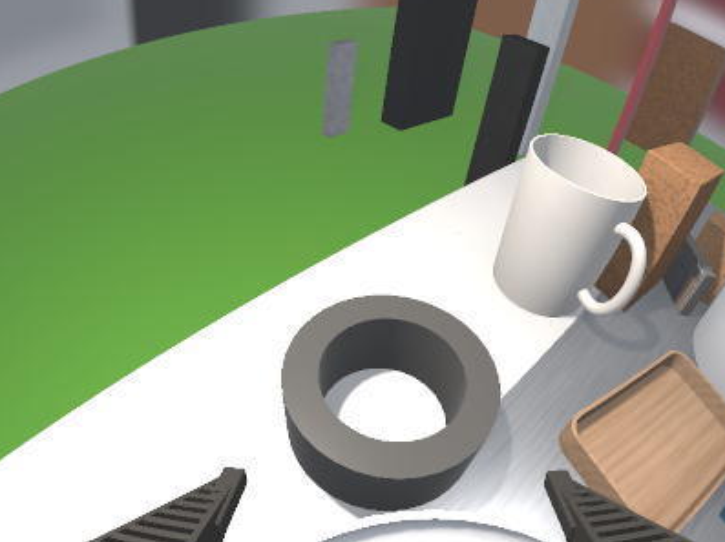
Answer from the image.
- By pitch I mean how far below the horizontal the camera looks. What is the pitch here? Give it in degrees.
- 42 degrees
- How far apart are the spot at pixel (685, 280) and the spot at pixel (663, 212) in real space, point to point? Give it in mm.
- 105 mm
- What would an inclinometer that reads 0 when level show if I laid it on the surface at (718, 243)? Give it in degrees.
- 90 degrees
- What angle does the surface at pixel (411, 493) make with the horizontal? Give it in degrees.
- 90 degrees
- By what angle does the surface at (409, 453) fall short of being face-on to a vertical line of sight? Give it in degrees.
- 0 degrees
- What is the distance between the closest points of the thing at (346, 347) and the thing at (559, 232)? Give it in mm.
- 89 mm
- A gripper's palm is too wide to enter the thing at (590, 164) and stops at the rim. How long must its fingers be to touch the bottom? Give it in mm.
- 111 mm
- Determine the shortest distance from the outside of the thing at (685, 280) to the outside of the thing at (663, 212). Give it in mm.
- 8 mm
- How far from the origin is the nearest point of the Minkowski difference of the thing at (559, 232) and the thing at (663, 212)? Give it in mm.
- 5 mm
